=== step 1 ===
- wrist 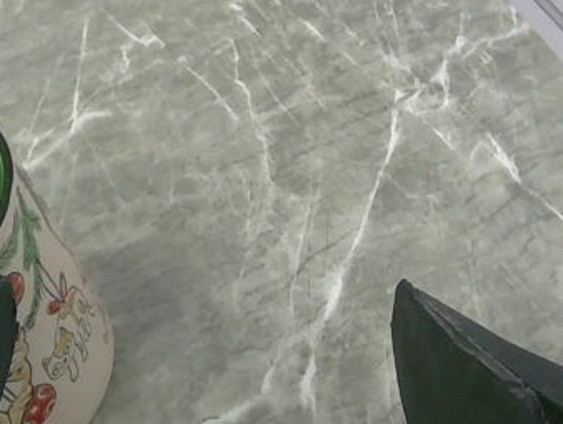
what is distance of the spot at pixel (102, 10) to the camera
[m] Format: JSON {"value_m": 0.418}
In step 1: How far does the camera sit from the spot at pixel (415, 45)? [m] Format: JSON {"value_m": 0.371}
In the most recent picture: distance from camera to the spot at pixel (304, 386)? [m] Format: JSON {"value_m": 0.256}
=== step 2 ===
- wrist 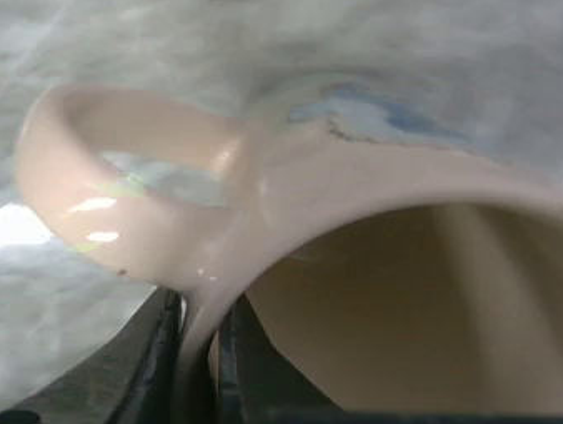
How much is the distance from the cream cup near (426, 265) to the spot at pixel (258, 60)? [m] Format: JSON {"value_m": 0.097}
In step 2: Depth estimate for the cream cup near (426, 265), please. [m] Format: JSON {"value_m": 0.181}
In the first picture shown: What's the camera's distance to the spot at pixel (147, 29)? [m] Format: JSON {"value_m": 0.401}
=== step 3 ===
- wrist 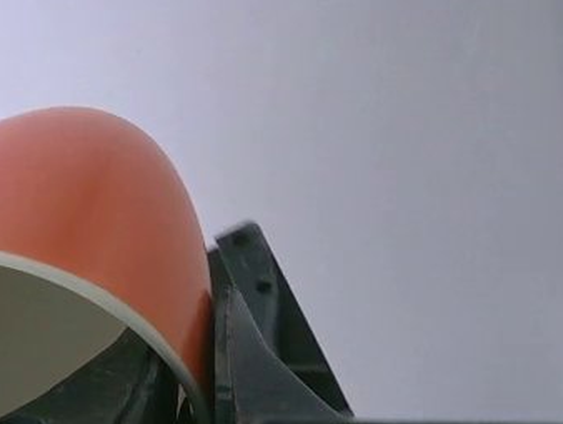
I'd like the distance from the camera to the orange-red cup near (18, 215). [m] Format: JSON {"value_m": 0.102}
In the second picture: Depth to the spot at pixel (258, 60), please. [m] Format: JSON {"value_m": 0.231}
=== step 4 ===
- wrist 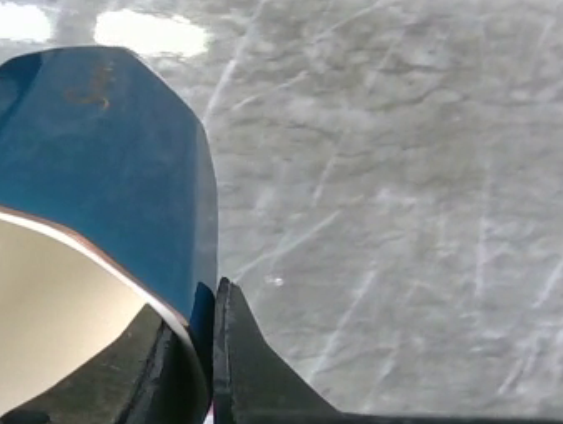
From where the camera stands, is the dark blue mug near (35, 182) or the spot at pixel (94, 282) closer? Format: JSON {"value": "dark blue mug near (35, 182)"}
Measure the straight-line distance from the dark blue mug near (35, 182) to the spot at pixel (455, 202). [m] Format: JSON {"value_m": 0.303}
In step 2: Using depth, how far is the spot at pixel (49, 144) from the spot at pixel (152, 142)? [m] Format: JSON {"value_m": 0.053}
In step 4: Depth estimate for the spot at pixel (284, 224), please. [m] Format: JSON {"value_m": 0.380}
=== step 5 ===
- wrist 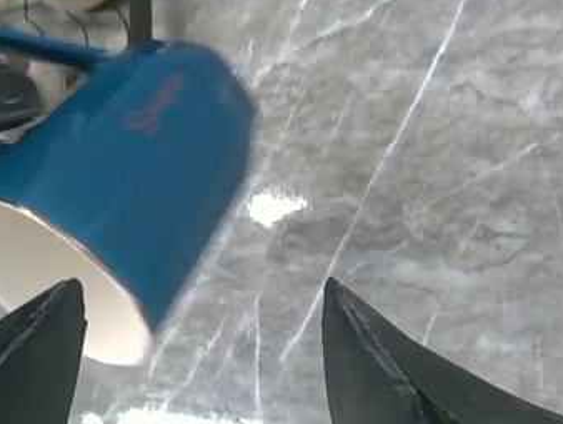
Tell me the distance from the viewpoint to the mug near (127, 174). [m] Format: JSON {"value_m": 0.204}
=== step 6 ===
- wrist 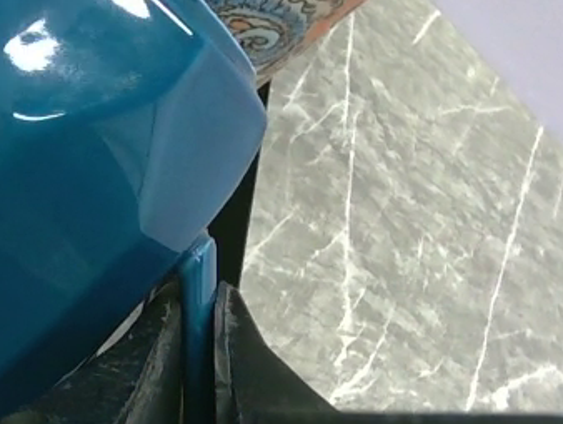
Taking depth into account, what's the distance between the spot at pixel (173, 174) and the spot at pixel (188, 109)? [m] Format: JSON {"value_m": 0.011}
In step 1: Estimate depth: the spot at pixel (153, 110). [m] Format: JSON {"value_m": 0.356}
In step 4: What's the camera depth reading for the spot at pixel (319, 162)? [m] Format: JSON {"value_m": 0.376}
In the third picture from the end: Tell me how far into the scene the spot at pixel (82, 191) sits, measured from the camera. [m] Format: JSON {"value_m": 0.114}
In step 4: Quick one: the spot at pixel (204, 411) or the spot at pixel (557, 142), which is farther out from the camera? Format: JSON {"value": "spot at pixel (557, 142)"}
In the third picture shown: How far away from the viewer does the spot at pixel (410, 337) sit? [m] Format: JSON {"value_m": 0.722}
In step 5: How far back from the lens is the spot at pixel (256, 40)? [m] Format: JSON {"value_m": 0.496}
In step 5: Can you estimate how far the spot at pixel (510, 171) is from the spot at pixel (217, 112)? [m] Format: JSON {"value_m": 0.275}
